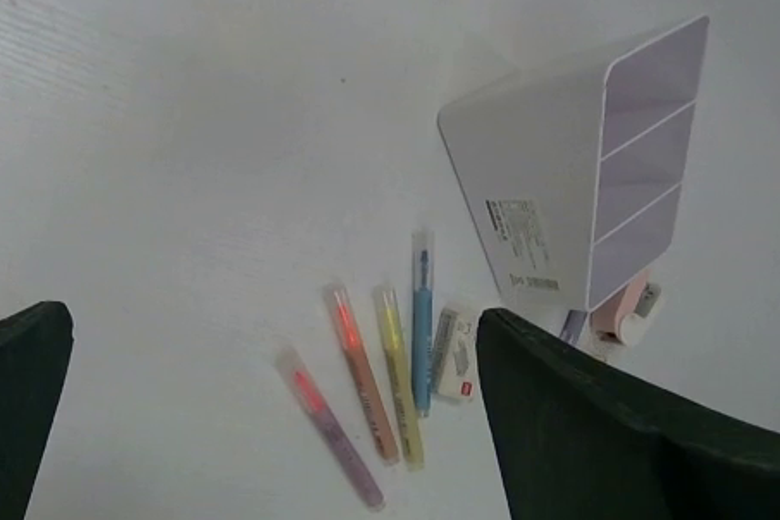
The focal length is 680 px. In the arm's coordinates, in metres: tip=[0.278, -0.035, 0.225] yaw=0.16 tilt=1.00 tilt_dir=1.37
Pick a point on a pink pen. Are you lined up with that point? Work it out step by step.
Pink pen: at (334, 427)
Where the gripper would land, going straight down: (78, 284)
Offset right in the image ≈ 0.147 m
Offset up in the image ≈ -0.087 m
Image right, in the arm's axes = (cos(yaw), sin(yaw)) = (cos(0.16), sin(0.16)) = (0.987, 0.159)
Image up, in the arm's axes = (-sin(yaw), cos(yaw)) = (-0.159, 0.987)
Move = offset right * image right + offset up * image up = 0.147 * (0.987, 0.159) + (-0.087) * (-0.159, 0.987) = (0.159, -0.062) m
Target = tip + move = (0.278, -0.035) + (0.159, -0.062) = (0.437, -0.097) m
Length of the move = sqrt(0.159^2 + (-0.062)^2) = 0.171 m
Lined up (within 0.02 m)? 0.171 >= 0.02, so no
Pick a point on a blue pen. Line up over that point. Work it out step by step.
Blue pen: at (424, 321)
Where the gripper would land, going straight down: (78, 284)
Offset right in the image ≈ 0.210 m
Offset up in the image ≈ -0.026 m
Image right, in the arm's axes = (cos(yaw), sin(yaw)) = (cos(0.16), sin(0.16)) = (0.987, 0.159)
Image up, in the arm's axes = (-sin(yaw), cos(yaw)) = (-0.159, 0.987)
Move = offset right * image right + offset up * image up = 0.210 * (0.987, 0.159) + (-0.026) * (-0.159, 0.987) = (0.211, 0.008) m
Target = tip + move = (0.278, -0.035) + (0.211, 0.008) = (0.489, -0.027) m
Length of the move = sqrt(0.211^2 + 0.008^2) = 0.211 m
Lined up to begin with (within 0.02 m)? 0.211 >= 0.02, so no
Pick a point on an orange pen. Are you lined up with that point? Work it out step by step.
Orange pen: at (364, 374)
Where the gripper would land, going straight down: (78, 284)
Offset right in the image ≈ 0.166 m
Offset up in the image ≈ -0.056 m
Image right, in the arm's axes = (cos(yaw), sin(yaw)) = (cos(0.16), sin(0.16)) = (0.987, 0.159)
Image up, in the arm's axes = (-sin(yaw), cos(yaw)) = (-0.159, 0.987)
Move = offset right * image right + offset up * image up = 0.166 * (0.987, 0.159) + (-0.056) * (-0.159, 0.987) = (0.173, -0.029) m
Target = tip + move = (0.278, -0.035) + (0.173, -0.029) = (0.451, -0.064) m
Length of the move = sqrt(0.173^2 + (-0.029)^2) = 0.175 m
Lined up (within 0.02 m)? 0.175 >= 0.02, so no
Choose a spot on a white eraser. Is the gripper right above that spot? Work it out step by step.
White eraser: at (450, 353)
Where the gripper would land, going straight down: (78, 284)
Offset right in the image ≈ 0.224 m
Offset up in the image ≈ -0.046 m
Image right, in the arm's axes = (cos(yaw), sin(yaw)) = (cos(0.16), sin(0.16)) = (0.987, 0.159)
Image up, in the arm's axes = (-sin(yaw), cos(yaw)) = (-0.159, 0.987)
Move = offset right * image right + offset up * image up = 0.224 * (0.987, 0.159) + (-0.046) * (-0.159, 0.987) = (0.228, -0.010) m
Target = tip + move = (0.278, -0.035) + (0.228, -0.010) = (0.506, -0.045) m
Length of the move = sqrt(0.228^2 + (-0.010)^2) = 0.228 m
Lined up (within 0.02 m)? 0.228 >= 0.02, so no
